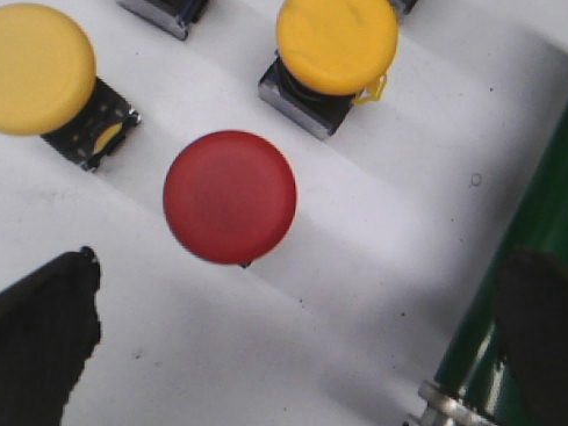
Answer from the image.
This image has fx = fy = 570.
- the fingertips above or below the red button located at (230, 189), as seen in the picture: below
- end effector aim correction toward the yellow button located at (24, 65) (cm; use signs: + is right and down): (-7.7, -4.0)
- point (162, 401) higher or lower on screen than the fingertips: lower
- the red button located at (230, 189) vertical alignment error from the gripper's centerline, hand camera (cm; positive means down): -0.7
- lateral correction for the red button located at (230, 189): left
